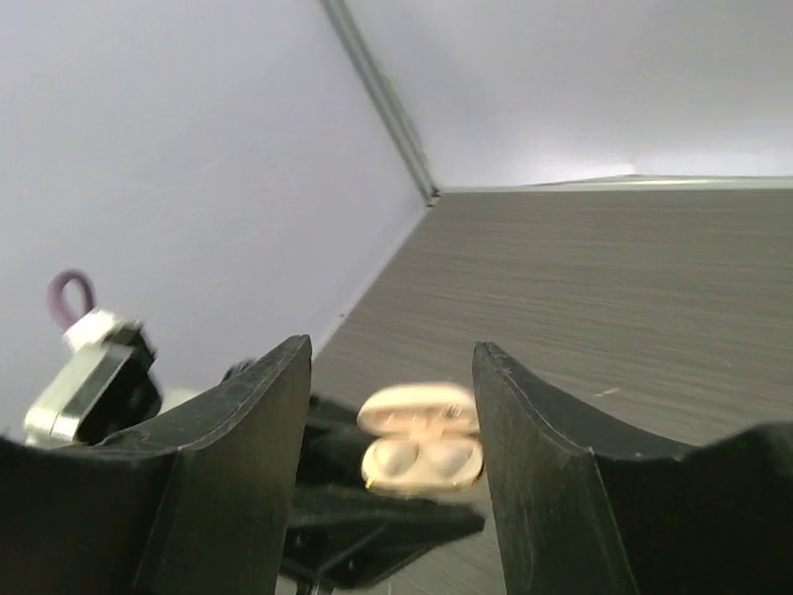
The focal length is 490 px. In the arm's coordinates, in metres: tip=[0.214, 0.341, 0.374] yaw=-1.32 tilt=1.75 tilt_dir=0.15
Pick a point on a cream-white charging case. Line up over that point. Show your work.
Cream-white charging case: at (428, 451)
Going straight down, the gripper lands at: (468, 459)
Gap right in the image ≈ -0.014 m
Gap up in the image ≈ 0.006 m
Image right, in the arm's axes = (cos(yaw), sin(yaw)) = (cos(-1.32), sin(-1.32)) = (0.248, -0.969)
Image up, in the arm's axes = (-sin(yaw), cos(yaw)) = (0.969, 0.248)
Move = gap right × image right + gap up × image up = -0.014 × (0.248, -0.969) + 0.006 × (0.969, 0.248) = (0.002, 0.015) m
Goal = tip + move = (0.214, 0.341) + (0.002, 0.015) = (0.216, 0.356) m
Distance to move = √(0.002² + 0.015²) = 0.015 m
Already lined up (within 0.02 m)? 0.015 < 0.02, so yes
